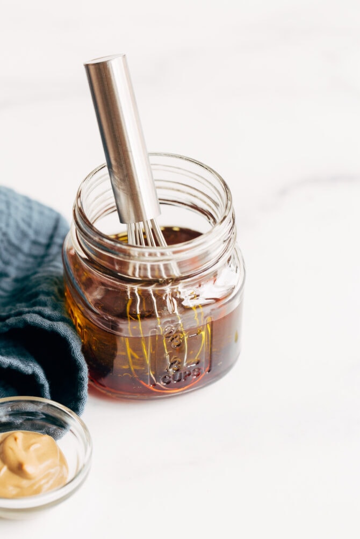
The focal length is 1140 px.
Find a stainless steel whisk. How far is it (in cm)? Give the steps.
Pixel: (124, 149)
Opposite edges: (103, 58), (149, 245)
Size in the image = √((149 − 103)² + (245 − 58)²) = 193 px
True size ≈ 8.3 cm
Depth = focal length × true size / size in the image = 1140 × 8.3 / 193 = 49.0 cm
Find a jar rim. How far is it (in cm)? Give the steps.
Pixel: (157, 251)
Opposite edges: (78, 230), (234, 217)
Size in the image = √((234 − 78)² + (230 − 217)²) = 157 px
True size ≈ 6.7 cm
Depth = focal length × true size / size in the image = 1140 × 6.7 / 157 = 48.6 cm
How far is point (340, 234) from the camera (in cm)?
63.5
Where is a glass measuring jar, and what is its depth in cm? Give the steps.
Pixel: (157, 285)
Opposite edges: (146, 397), (164, 153)
Size in the image = √((164 − 146)² + (397 − 153)²) = 245 px
True size ≈ 11.0 cm
Depth = focal length × true size / size in the image = 1140 × 11.0 / 245 = 51.2 cm
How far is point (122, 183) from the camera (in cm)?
49.3
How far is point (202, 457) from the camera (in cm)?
51.9
